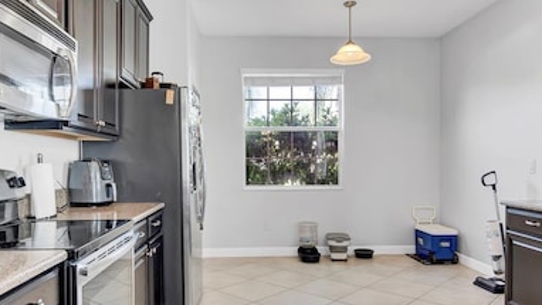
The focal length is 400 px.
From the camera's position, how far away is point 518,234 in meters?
2.96

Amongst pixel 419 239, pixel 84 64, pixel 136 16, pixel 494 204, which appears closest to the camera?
pixel 84 64

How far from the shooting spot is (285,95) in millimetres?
5418

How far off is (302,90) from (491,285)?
313 cm

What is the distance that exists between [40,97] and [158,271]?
1677mm

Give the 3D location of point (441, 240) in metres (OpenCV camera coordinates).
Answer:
(2.03, 1.05, 4.80)

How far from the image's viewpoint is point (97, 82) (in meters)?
2.56

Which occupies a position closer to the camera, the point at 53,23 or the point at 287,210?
the point at 53,23

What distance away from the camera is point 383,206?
5.35 m

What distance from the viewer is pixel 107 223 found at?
203cm

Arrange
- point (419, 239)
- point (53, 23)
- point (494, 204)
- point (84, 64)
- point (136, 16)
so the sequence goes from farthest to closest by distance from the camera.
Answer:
point (419, 239) > point (494, 204) > point (136, 16) > point (84, 64) > point (53, 23)

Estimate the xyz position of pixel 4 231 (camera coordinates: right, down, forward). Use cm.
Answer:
(-121, 36, 180)

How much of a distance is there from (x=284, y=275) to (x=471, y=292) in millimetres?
1825

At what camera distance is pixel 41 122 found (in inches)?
80.2

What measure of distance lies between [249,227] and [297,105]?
1.75 metres

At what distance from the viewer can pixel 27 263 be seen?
4.04ft

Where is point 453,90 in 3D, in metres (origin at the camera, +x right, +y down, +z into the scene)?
(2.27, -0.77, 5.09)

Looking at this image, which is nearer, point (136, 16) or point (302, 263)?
point (136, 16)

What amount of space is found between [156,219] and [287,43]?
3241 mm

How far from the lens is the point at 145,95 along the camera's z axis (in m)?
3.02

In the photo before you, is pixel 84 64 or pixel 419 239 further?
pixel 419 239

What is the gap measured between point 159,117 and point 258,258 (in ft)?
8.89

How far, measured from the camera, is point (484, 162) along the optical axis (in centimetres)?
439
